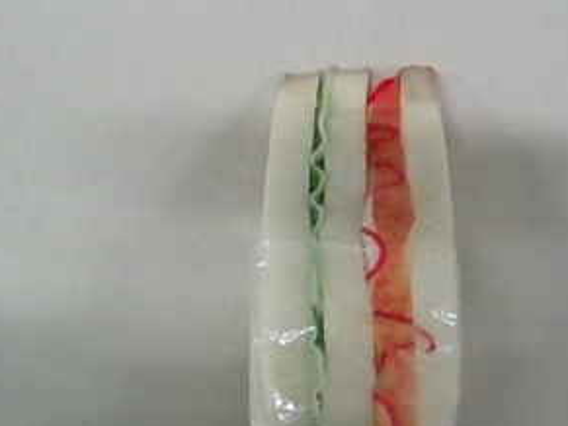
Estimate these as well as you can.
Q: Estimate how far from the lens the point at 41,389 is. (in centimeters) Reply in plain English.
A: The point at 41,389 appears at a camera distance of 26.4cm.
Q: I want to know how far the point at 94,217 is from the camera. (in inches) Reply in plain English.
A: The distance between the lens and the point at 94,217 is 9.7in.
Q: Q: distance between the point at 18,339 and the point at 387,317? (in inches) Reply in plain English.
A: The distance separating the point at 18,339 and the point at 387,317 is roughly 5.5in.
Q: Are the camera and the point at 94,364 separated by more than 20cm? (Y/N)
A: Y
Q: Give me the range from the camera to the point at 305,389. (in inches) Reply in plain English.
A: Seen from the camera, the point at 305,389 lies at a depth of 6.7in.
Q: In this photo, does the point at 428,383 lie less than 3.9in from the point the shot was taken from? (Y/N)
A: N
